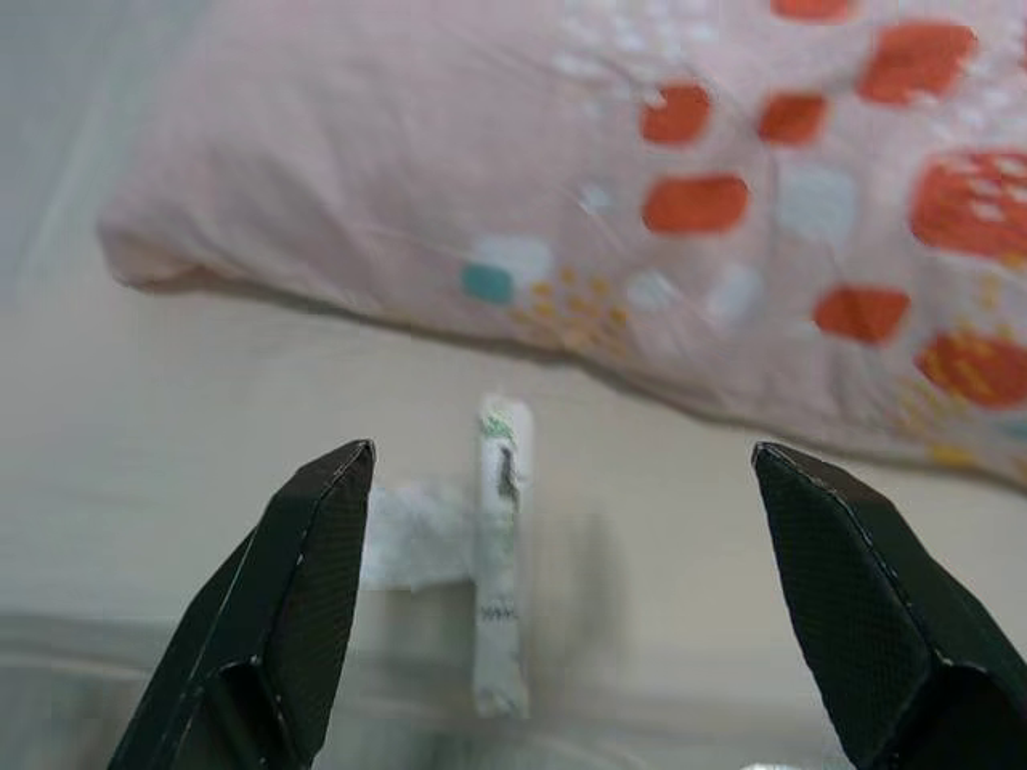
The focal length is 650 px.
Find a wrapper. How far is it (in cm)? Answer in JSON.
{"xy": [499, 576], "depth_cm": 29.4}
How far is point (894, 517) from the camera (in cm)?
8.3
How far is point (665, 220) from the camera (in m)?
0.254
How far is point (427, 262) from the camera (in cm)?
30.6
